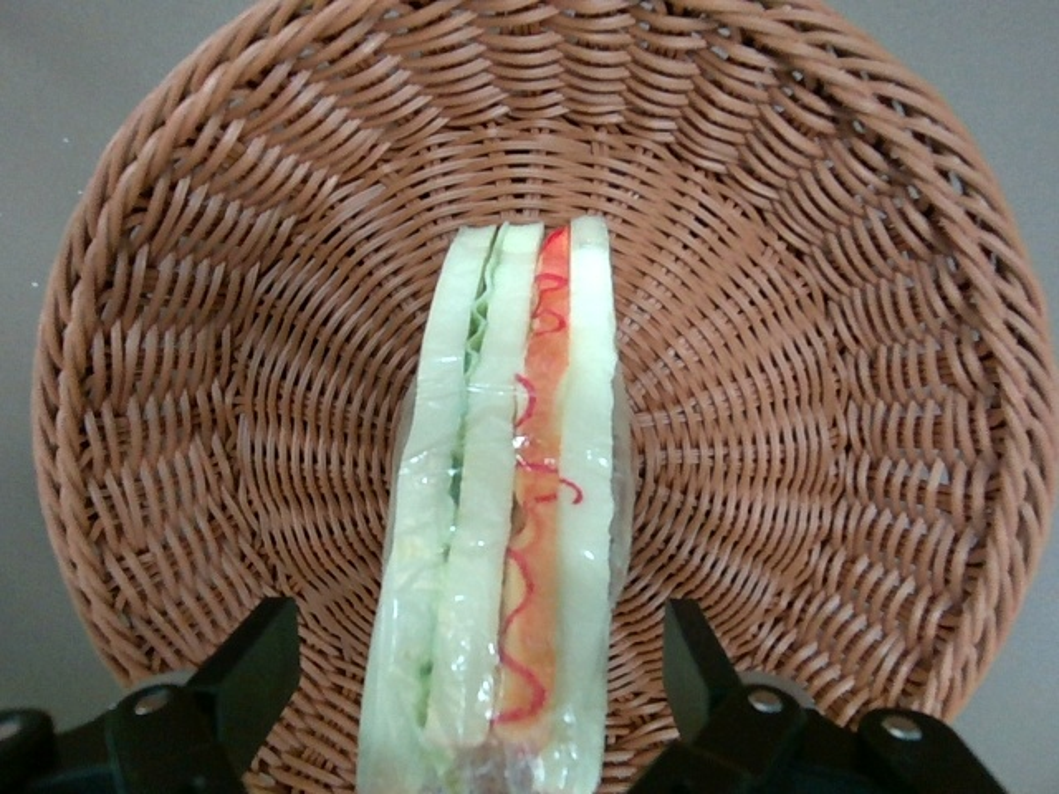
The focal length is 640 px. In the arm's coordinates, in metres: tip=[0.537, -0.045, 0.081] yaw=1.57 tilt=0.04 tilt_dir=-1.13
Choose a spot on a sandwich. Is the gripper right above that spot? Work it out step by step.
Sandwich: at (505, 548)
Where the gripper would land: (486, 611)
Offset right in the picture ≈ 0.007 m
Offset up in the picture ≈ 0.026 m
Picture right, in the arm's axes = (cos(yaw), sin(yaw)) = (cos(1.57), sin(1.57)) = (0.001, 1.000)
Picture up, in the arm's axes = (-sin(yaw), cos(yaw)) = (-1.000, 0.001)
Move = offset right · picture right + offset up · picture up = 0.007 · (0.001, 1.000) + 0.026 · (-1.000, 0.001) = (-0.026, 0.007) m
New position = tip + move = (0.537, -0.045) + (-0.026, 0.007) = (0.511, -0.038) m
Length of the move = √((-0.026)² + 0.007²) = 0.027 m
Lined up (within 0.02 m)? 0.027 ≥ 0.02, so no
